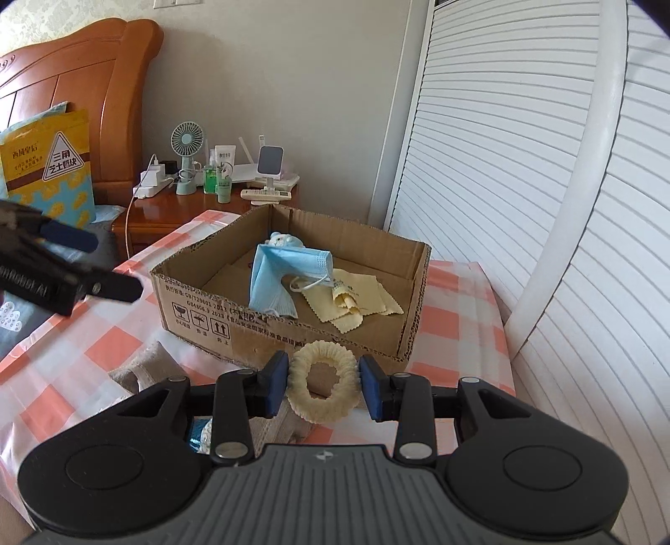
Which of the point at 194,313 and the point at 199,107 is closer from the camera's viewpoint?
the point at 194,313

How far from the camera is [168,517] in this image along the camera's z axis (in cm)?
3.3

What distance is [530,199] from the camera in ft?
1.329

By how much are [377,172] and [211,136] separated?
23.35 inches

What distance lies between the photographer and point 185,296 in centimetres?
26.7

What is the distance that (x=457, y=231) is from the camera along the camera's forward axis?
642 millimetres

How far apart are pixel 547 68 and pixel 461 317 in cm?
43.8

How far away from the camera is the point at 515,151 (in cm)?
43.2

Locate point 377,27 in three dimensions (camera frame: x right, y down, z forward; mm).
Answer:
(172, -843, 743)

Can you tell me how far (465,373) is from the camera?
0.316 m

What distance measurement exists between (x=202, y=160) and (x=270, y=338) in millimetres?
853

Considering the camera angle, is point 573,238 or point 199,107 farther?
point 199,107

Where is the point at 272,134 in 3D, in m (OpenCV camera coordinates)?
(-0.171, -0.507, 0.943)

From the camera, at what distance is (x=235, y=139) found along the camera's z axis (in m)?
0.936

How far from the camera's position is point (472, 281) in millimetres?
486

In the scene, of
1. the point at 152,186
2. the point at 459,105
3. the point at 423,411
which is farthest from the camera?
the point at 152,186

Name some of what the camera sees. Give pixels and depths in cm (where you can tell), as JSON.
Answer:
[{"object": "checked cloth", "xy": [63, 356], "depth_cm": 25.3}, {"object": "box", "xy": [293, 336], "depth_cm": 24.5}, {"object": "blue mask", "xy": [268, 279], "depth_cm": 33.9}, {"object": "yellow bag", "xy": [46, 164]}]

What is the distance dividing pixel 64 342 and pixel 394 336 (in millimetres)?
390
